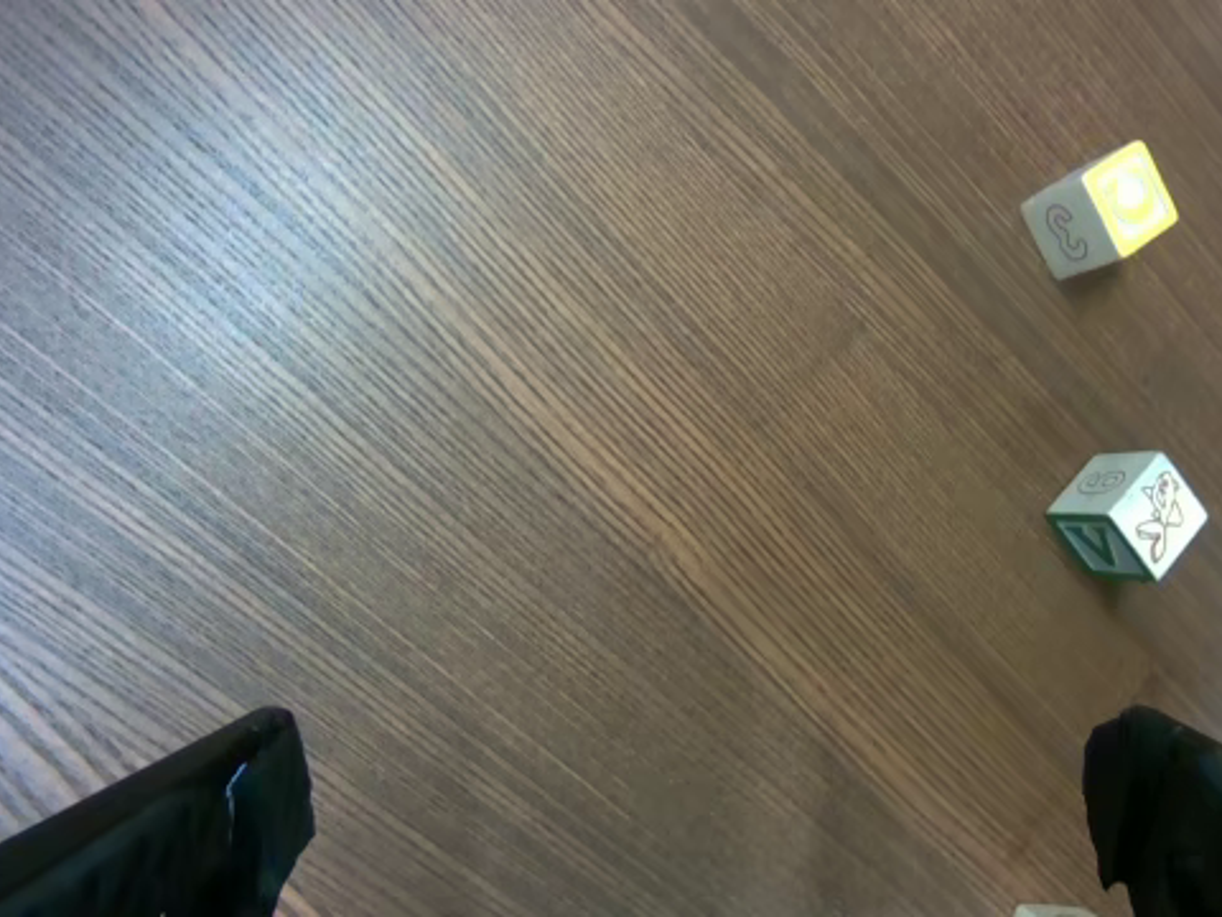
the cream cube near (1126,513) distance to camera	25.7cm
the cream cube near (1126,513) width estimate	4.0cm
